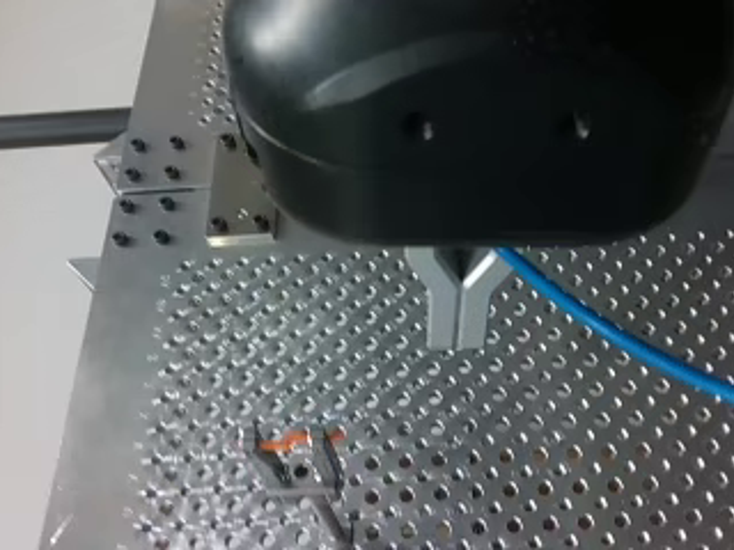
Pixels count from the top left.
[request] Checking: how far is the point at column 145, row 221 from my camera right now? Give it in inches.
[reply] Estimated at 20.7 inches.
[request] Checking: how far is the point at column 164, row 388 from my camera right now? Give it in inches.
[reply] Estimated at 17.8 inches.
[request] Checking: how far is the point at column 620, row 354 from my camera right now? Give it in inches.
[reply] Estimated at 17.1 inches.
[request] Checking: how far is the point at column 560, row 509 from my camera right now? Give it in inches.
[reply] Estimated at 15.2 inches.
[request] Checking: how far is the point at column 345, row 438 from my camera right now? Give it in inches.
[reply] Estimated at 16.6 inches.
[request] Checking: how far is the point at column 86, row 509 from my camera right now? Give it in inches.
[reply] Estimated at 16.3 inches.
